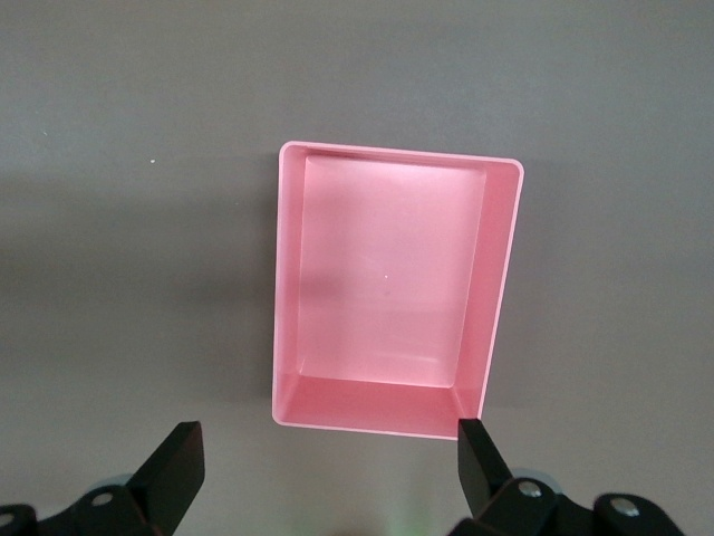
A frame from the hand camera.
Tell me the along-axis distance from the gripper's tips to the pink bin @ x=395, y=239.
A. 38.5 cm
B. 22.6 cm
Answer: A
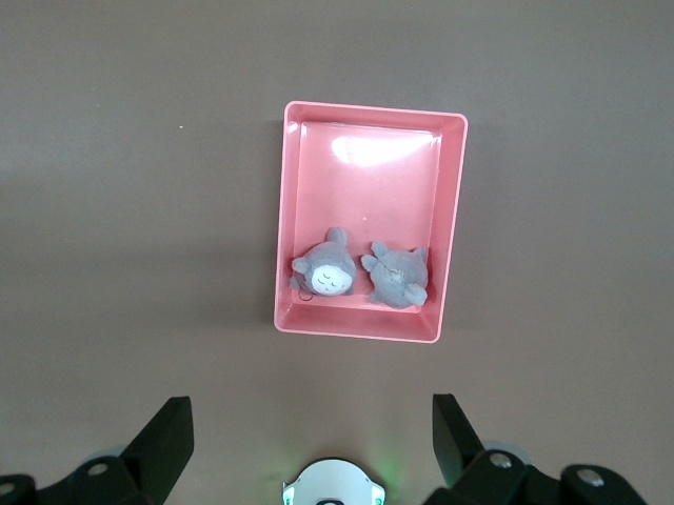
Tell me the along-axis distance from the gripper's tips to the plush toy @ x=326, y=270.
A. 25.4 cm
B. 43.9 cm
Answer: B
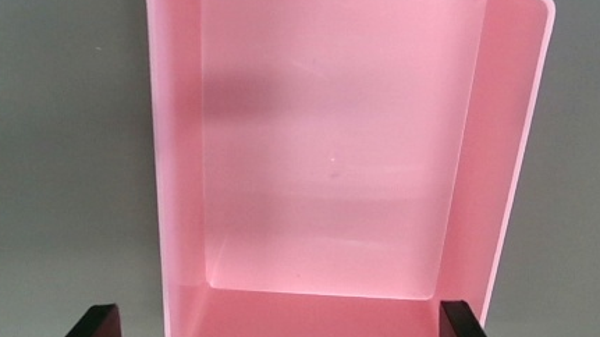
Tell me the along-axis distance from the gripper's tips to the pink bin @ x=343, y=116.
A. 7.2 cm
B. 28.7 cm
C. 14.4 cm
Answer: B
